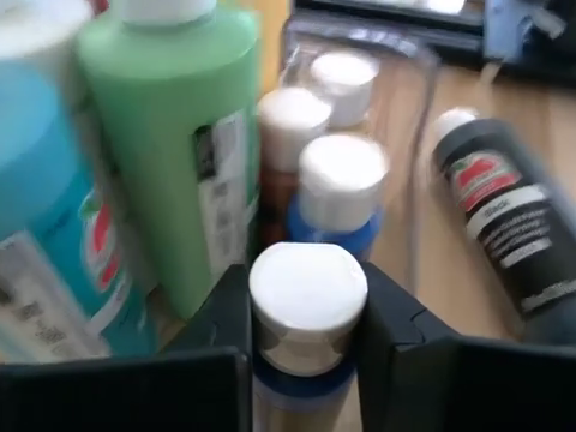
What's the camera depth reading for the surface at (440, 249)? roughly 23.2 cm
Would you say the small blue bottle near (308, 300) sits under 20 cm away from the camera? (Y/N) Y
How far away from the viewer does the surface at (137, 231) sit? roughly 14.2 cm
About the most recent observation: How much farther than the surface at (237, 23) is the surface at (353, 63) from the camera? roughly 6.4 cm
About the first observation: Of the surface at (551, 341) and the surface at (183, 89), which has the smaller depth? the surface at (183, 89)
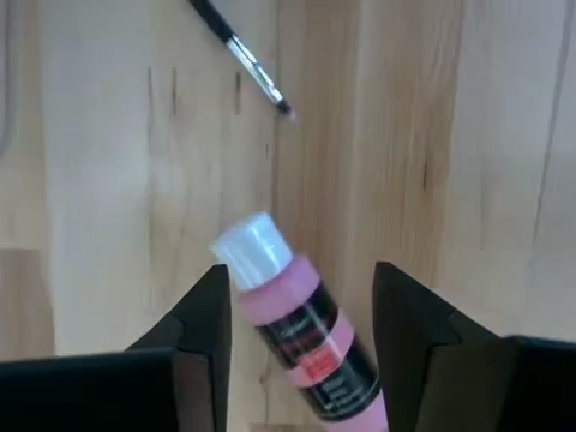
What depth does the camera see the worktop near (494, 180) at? roughly 18.2 cm
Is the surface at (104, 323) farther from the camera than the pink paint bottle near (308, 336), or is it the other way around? the surface at (104, 323)
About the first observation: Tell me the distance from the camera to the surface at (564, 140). roughly 30.5 cm
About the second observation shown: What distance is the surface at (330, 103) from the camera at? roughly 16.9 cm
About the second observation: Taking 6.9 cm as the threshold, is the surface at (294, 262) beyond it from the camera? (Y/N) Y
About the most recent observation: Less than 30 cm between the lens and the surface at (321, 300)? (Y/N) Y
